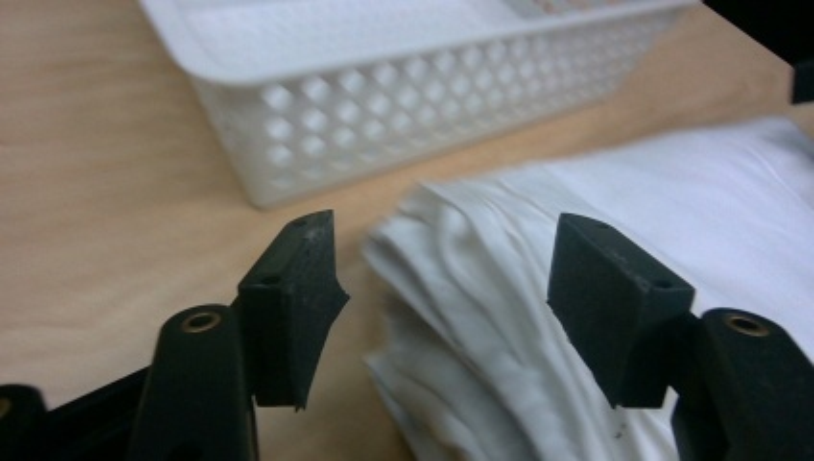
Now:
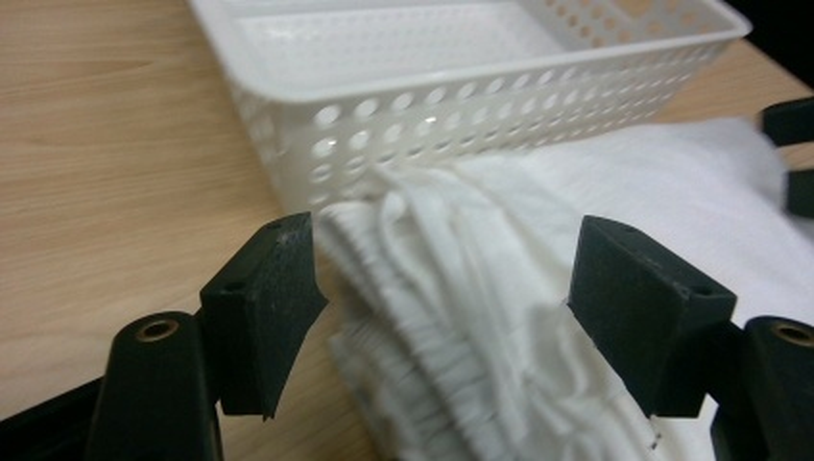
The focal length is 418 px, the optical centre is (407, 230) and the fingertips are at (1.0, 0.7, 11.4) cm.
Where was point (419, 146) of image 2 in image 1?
[378, 125]
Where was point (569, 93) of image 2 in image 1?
[528, 65]
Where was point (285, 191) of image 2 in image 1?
[248, 176]
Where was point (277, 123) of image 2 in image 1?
[231, 109]
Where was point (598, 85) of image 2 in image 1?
[558, 56]
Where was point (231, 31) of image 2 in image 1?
[176, 18]
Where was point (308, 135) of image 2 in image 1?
[259, 117]
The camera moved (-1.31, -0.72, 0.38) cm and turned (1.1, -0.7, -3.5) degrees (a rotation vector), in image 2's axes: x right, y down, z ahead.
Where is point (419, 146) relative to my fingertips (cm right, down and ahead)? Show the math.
In image 1: (378, 125)
Lens distortion: small
Without the rotation = (378, 125) rotated by (-1.1, 0.7, 3.5) degrees = (389, 132)
Parallax in x = 389 - 419 = -30 px
Pixels from centre = 389 - 407 = -18 px
Depth = (focal length * move right - pixels from centre * move ahead) / parallax = (418 * (-1.31) - (-18) * 0.38) / (-30) = (-547.58 - (-6.84)) / (-30) = -540.74 / (-30) = 18.0 cm
Right of the camera = (x - centre x) * depth / focal length = (419 - 407) * 18.0 / 418 = 0.5 cm
Down from the camera = (y - centre y) * depth / focal length = (146 - 230) * 18.0 / 418 = -3.6 cm
Offset = (right, down, depth) - fingertips = (0.5, -3.6, 18.0) - (1.0, 0.7, 11.4) = (-0.5, -4.3, 6.6) cm
Between the fingers? no
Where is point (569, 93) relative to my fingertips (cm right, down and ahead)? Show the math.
In image 1: (528, 65)
Lens distortion: small
Without the rotation = (528, 65) rotated by (-1.1, 0.7, 3.5) degrees = (542, 81)
Parallax in x = 542 - 569 = -27 px
Pixels from centre = 542 - 407 = 135 px
Depth = (focal length * move right - pixels from centre * move ahead) / parallax = (418 * (-1.31) - 135 * 0.38) / (-27) = (-547.58 - 51.3) / (-27) = -598.88 / (-27) = 22.2 cm
Right of the camera ~ 8.7 cm
Down from the camera ~ -7.4 cm
Offset = (right, down, depth) - fingertips = (8.7, -7.4, 22.2) - (1.0, 0.7, 11.4) = (7.7, -8.1, 10.8) cm
Between the fingers? no
